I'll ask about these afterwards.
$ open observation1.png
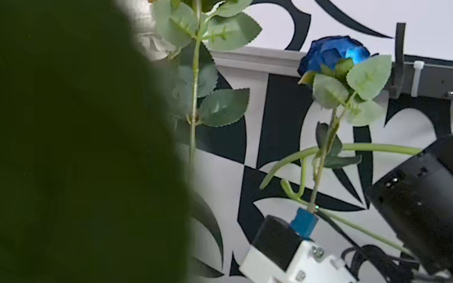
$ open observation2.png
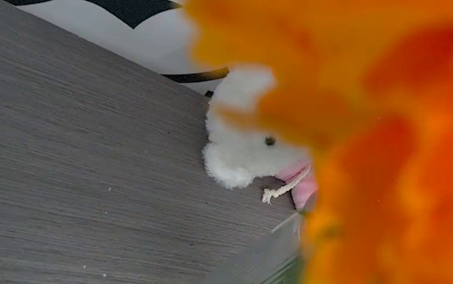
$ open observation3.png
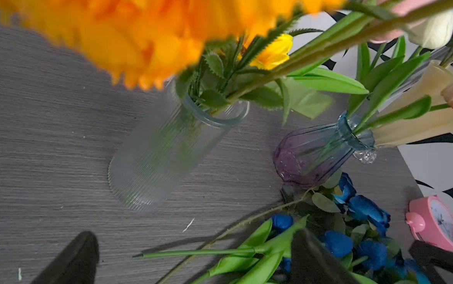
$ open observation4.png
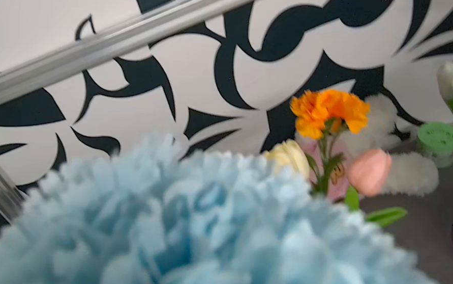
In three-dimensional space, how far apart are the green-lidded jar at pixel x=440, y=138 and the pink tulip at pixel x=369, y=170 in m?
It comes to 0.434m.
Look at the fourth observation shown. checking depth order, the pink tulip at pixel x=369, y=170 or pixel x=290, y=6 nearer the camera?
It looks like the pink tulip at pixel x=369, y=170 is nearer.
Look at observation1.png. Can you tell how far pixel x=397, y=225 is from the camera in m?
Estimated at 0.273m.
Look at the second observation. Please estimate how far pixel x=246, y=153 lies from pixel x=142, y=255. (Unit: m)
About 0.139m.
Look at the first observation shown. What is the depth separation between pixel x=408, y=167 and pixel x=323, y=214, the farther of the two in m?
About 0.306m.
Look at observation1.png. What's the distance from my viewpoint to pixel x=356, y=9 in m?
Close to 0.531m.
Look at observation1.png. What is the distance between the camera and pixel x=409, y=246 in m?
Its depth is about 0.272m.
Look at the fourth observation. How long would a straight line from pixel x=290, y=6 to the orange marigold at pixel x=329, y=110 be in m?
About 0.266m.
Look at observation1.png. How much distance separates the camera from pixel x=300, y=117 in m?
Pixel x=300, y=117 sits about 0.584m away.
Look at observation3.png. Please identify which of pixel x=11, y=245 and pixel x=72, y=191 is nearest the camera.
Pixel x=11, y=245 is closer.
